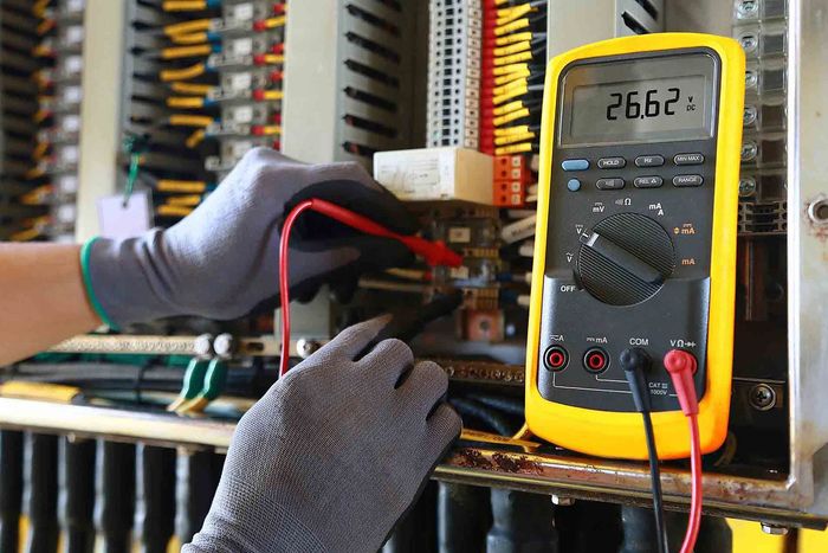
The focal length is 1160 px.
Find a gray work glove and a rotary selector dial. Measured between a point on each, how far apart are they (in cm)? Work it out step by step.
Gray work glove: pixel (247, 245), depth ≈ 64.2 cm
Rotary selector dial: pixel (625, 259), depth ≈ 51.5 cm
Difference in the image plane ≈ 18.6 cm
Depth difference = 64.2 - 51.5 = 12.7 cm
Total distance = √(difference in the image plane² + depth difference²) = √(18.6² + 12.7²) = 22.5 cm
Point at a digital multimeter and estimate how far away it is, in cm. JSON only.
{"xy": [636, 239], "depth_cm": 52.2}
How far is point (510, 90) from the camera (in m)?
0.641
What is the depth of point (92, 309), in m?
0.692
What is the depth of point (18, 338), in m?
0.683
